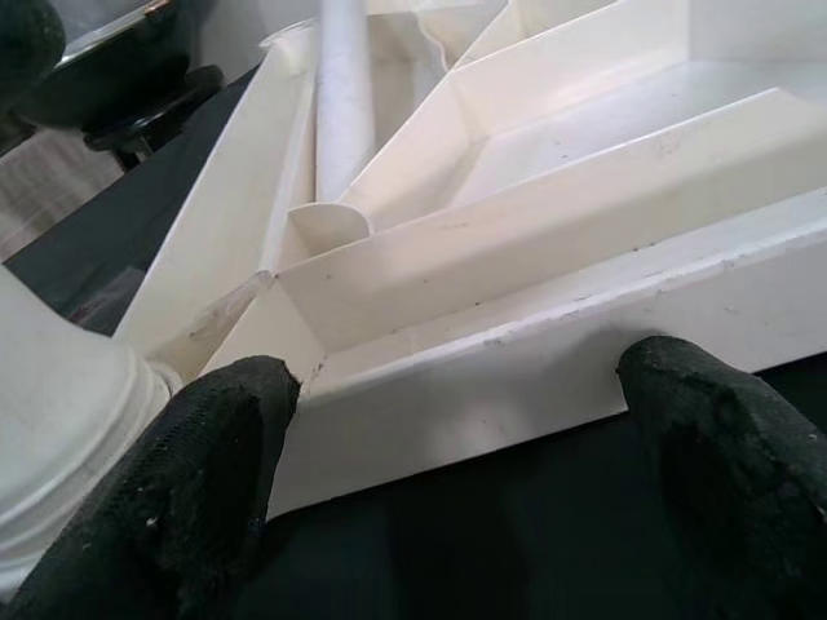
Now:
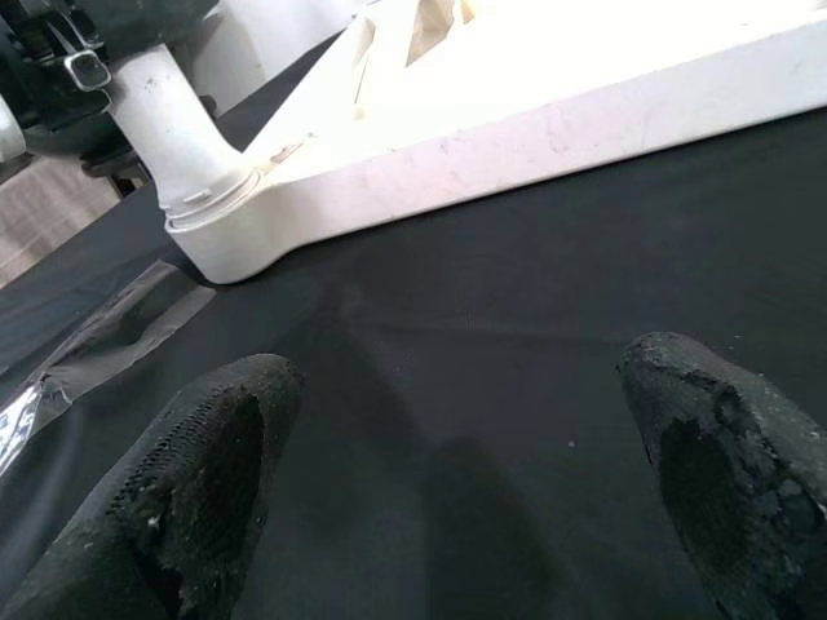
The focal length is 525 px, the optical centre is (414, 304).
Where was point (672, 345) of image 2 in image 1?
on the gripper
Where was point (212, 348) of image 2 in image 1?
hidden
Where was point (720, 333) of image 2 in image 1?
out of view
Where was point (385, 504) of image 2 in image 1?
out of view
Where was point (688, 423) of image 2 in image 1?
on the gripper
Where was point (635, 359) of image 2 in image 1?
on the gripper
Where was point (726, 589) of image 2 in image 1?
on the gripper
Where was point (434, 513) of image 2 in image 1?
out of view
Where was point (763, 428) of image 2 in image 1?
on the gripper
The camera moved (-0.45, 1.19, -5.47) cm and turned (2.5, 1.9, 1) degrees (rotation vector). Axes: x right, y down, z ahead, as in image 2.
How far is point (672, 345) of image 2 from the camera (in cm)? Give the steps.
Match in image 1: it moves with the camera, so can't triangulate
Depth ~ 9.0 cm
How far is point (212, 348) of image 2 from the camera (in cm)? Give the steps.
Match in image 1: hidden, so can't triangulate
Depth ~ 24.1 cm
